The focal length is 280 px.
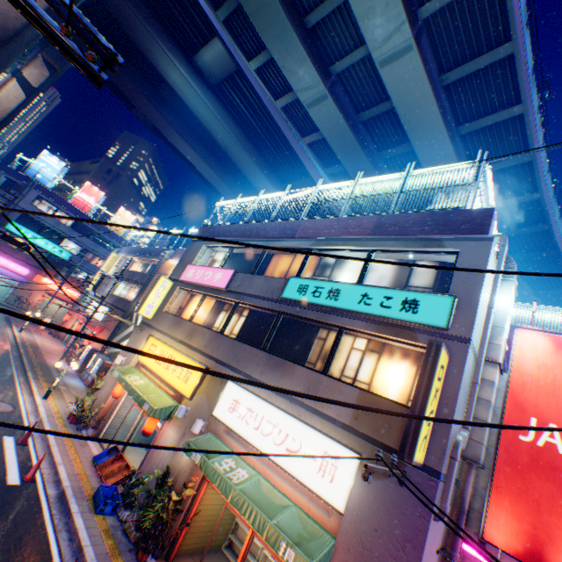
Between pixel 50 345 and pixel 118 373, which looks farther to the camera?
pixel 50 345

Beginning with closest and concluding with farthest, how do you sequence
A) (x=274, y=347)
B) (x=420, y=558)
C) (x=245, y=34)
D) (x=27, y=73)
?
1. (x=420, y=558)
2. (x=274, y=347)
3. (x=245, y=34)
4. (x=27, y=73)

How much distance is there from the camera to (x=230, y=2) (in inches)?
668

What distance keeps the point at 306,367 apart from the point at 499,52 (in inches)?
708

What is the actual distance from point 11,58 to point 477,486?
26369 mm

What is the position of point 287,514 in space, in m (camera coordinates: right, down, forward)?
(0.16, 5.57, 6.72)

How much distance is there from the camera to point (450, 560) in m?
6.02

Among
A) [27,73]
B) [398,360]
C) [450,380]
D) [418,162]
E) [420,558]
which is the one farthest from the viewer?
[27,73]

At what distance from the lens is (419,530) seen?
5.49 meters

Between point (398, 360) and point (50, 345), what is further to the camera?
point (50, 345)

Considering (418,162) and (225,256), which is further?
(418,162)

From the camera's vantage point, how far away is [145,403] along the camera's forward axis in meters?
11.3

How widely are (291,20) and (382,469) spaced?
2063 cm

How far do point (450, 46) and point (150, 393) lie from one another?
22.6 meters

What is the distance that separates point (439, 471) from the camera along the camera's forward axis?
5.77 meters

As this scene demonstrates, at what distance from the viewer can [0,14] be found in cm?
1298

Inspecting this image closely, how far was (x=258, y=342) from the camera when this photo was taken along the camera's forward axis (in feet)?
37.4

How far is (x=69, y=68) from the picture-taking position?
2716 cm

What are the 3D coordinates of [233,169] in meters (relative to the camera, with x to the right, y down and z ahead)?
(-5.80, -13.57, 34.06)

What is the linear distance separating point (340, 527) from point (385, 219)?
893cm

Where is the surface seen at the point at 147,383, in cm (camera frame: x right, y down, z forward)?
(-613, 471, 1295)

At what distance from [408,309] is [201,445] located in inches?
303

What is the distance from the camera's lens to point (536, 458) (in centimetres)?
618
